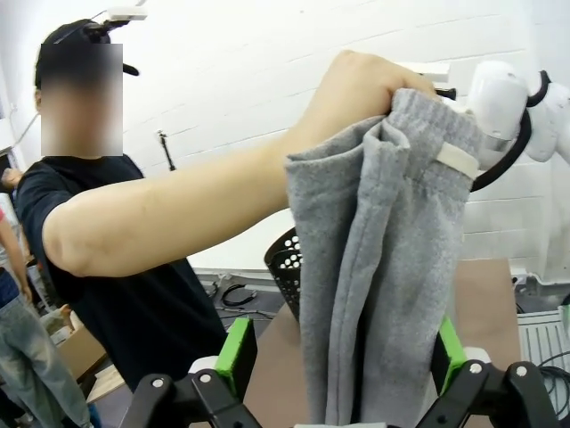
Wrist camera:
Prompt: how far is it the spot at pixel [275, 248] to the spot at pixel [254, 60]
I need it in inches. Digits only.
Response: 53.0

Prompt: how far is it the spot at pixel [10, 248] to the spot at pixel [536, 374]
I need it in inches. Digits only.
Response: 76.4

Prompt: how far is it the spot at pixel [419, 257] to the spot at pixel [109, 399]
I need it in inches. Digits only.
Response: 91.0

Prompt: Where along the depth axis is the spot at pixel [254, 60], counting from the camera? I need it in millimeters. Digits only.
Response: 1675

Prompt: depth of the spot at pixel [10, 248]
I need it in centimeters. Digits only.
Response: 125.8

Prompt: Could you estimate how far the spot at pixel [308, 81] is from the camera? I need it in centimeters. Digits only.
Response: 162.0

